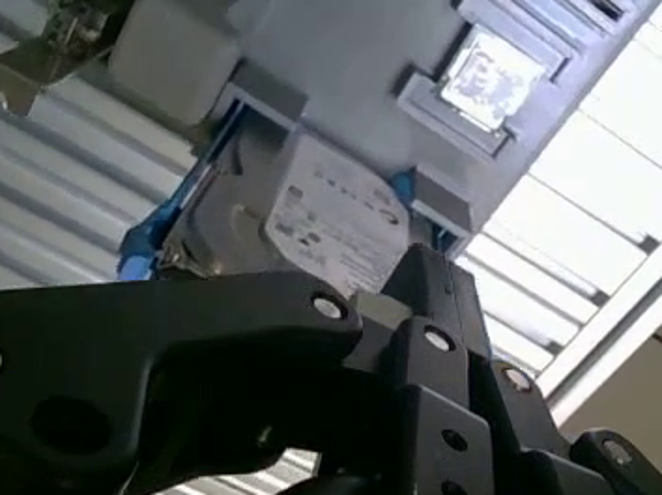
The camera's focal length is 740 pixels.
Camera distance of the point at [414, 62]? In centimetres, please. Return JSON. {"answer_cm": 33.8}
Out of the point at [242, 286] and the point at [12, 365], which one is the farther away? Return JSON. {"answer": "point at [242, 286]"}
Distance from the point at [12, 365] to the point at [414, 62]? In centimetres, please. Return JSON. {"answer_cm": 28.8}
Which is nearer in depth, the point at [107, 124] or the point at [174, 324]? Return JSON. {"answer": "point at [174, 324]"}
